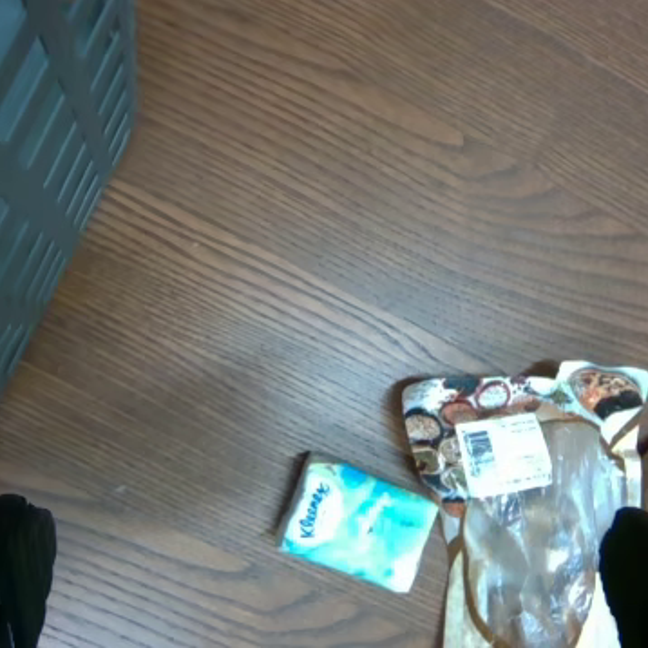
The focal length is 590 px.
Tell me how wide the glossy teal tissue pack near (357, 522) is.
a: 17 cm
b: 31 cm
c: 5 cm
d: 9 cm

c: 5 cm

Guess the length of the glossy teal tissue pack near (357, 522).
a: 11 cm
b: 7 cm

b: 7 cm

